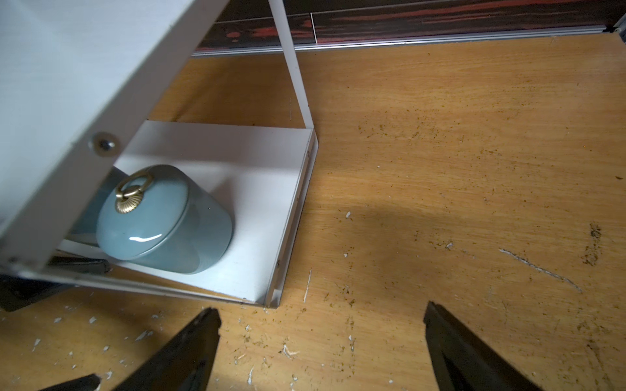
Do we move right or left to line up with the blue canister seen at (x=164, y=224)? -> left
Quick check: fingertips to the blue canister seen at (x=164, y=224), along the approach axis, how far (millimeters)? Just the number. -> 71
